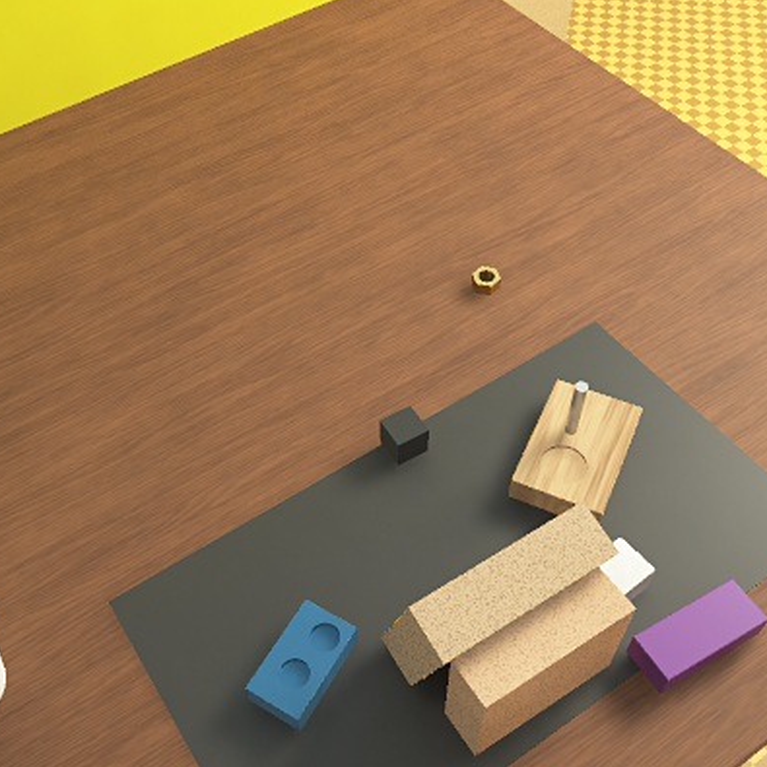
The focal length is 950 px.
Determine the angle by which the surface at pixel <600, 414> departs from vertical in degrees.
90 degrees.
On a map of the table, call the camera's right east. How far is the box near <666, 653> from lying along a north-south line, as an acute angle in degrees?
60 degrees.
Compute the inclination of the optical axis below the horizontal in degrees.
52 degrees.
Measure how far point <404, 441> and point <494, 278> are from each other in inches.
9.5in.
